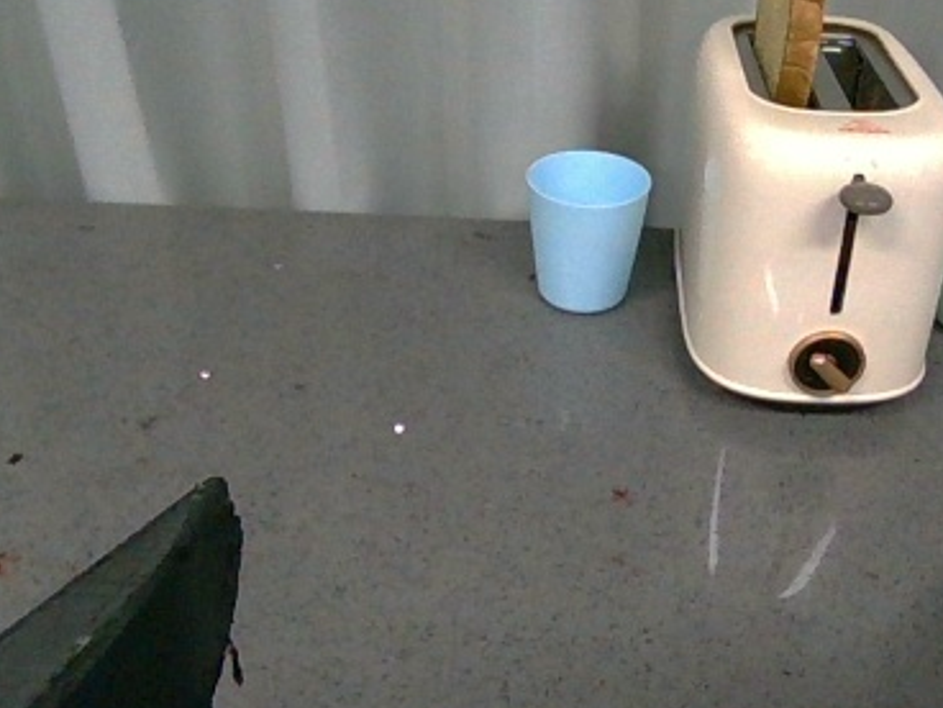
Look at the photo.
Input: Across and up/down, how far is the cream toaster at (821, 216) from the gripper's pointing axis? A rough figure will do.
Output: Right: 0.12 metres, down: 0.15 metres
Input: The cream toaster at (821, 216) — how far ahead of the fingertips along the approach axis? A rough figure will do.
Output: 0.38 metres
